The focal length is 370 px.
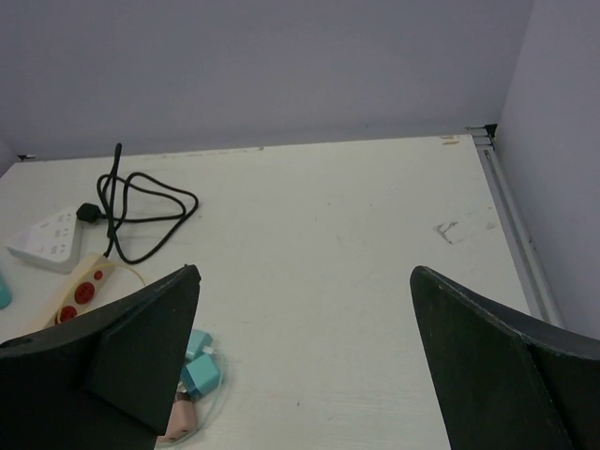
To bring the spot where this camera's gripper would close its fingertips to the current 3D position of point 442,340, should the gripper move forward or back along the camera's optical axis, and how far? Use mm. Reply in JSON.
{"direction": "back", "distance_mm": 34}

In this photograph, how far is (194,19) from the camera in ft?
2.159

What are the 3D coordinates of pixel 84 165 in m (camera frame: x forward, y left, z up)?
(0.872, 0.532, 0.156)

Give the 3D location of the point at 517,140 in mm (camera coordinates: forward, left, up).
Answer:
(670, -386, 166)

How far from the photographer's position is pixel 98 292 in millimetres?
618

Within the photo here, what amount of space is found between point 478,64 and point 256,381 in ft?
2.196

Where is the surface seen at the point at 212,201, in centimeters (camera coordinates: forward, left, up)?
(72.6, 18.7, 5.9)

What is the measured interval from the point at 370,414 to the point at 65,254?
0.573 metres

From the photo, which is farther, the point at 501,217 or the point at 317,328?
the point at 501,217

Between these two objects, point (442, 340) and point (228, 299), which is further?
point (228, 299)

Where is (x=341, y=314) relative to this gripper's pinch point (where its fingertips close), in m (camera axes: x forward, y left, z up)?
(0.383, -0.051, -0.103)

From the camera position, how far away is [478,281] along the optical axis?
1.757ft

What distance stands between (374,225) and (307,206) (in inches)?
5.08

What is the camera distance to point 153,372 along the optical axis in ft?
0.346

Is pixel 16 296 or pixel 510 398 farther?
pixel 16 296

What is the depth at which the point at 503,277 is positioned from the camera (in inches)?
21.10

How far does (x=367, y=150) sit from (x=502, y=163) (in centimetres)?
26.7

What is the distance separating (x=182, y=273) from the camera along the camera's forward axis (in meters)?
0.132

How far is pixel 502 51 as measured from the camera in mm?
660

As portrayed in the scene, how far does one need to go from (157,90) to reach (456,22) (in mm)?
596

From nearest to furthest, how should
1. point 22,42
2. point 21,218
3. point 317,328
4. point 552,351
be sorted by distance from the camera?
point 552,351 < point 317,328 < point 22,42 < point 21,218

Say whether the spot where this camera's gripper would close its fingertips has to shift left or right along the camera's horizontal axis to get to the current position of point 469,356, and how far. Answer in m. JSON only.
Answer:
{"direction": "right", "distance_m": 0.044}

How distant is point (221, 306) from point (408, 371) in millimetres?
287

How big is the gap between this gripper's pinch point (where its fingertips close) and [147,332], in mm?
65

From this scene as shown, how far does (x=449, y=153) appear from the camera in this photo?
724 millimetres

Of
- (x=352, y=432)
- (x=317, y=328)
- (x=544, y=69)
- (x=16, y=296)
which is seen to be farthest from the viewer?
(x=16, y=296)

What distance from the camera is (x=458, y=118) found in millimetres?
772
